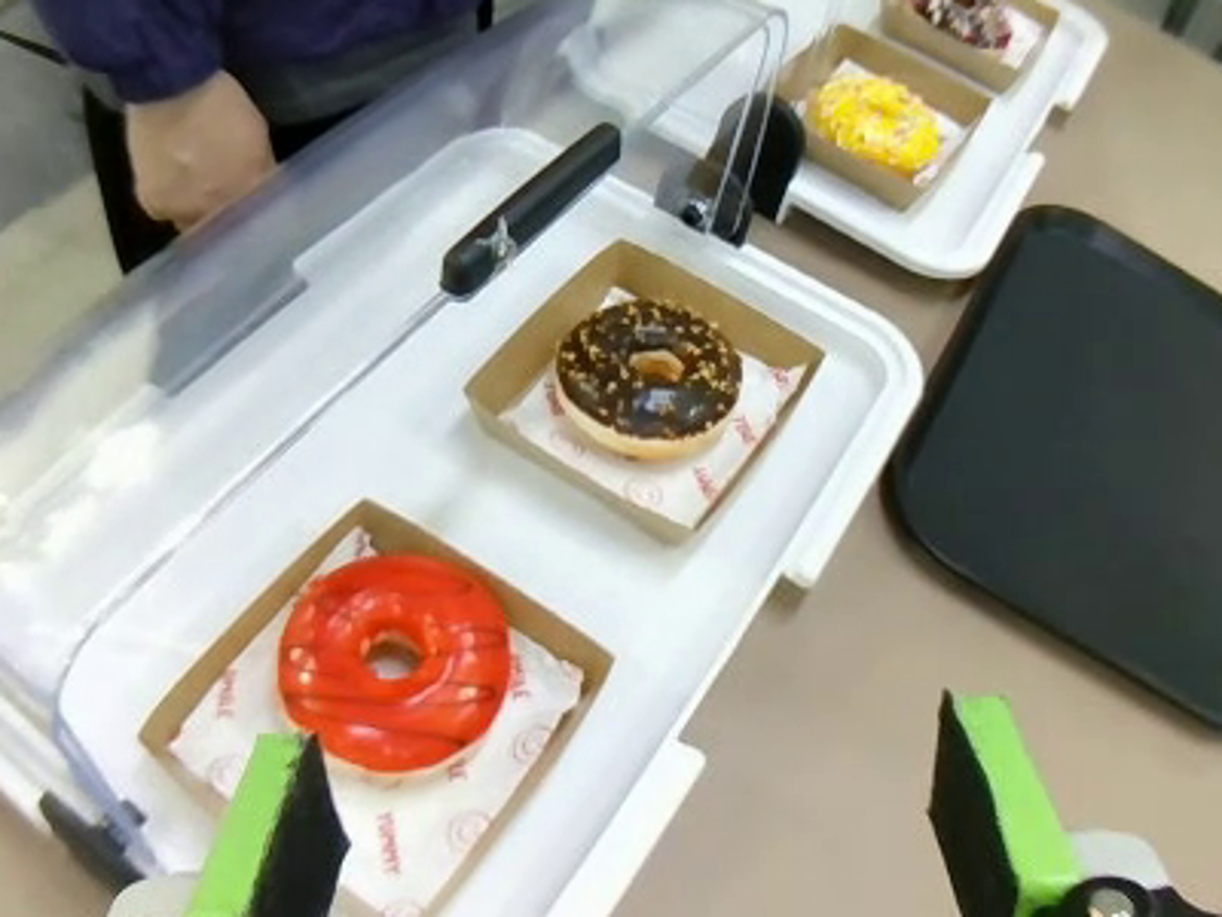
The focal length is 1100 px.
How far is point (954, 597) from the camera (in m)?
0.520
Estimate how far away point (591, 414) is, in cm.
52.2
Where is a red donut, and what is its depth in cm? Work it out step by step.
Position in the image: (420, 606)
Endpoints: (279, 664), (508, 664)
Apparent span = 508 - 279 = 229 px
Actual span ~ 9.1 cm
Distance from the camera = focal length * actual span / apparent span = 1100 * 9.1 / 229 = 43.7 cm
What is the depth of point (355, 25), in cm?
60.9
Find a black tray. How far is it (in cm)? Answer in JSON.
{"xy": [1110, 453], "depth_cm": 58.7}
